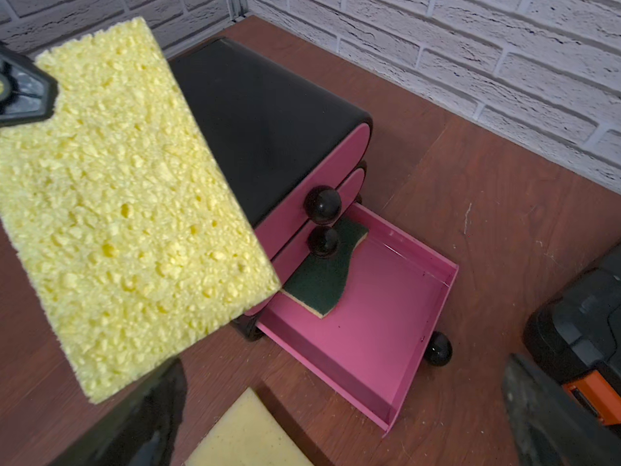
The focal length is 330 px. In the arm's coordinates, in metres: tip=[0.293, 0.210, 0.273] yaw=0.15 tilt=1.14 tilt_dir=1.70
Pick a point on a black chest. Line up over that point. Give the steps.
Black chest: at (268, 114)
Spot straight below the gripper: (331, 441)
Gap right in the picture ≈ -0.065 m
Gap up in the picture ≈ 0.199 m
Picture right, in the arm's axes = (cos(yaw), sin(yaw)) = (cos(0.15), sin(0.15)) = (0.989, 0.149)
Picture up, in the arm's axes = (-sin(yaw), cos(yaw)) = (-0.149, 0.989)
Move = gap right · picture right + gap up · picture up = -0.065 · (0.989, 0.149) + 0.199 · (-0.149, 0.989) = (-0.094, 0.187) m
Target = tip + move = (0.293, 0.210) + (-0.094, 0.187) = (0.199, 0.397) m
Length of the move = √((-0.094)² + 0.187²) = 0.209 m
Lined up before moving (within 0.02 m)? 0.209 ≥ 0.02, so no
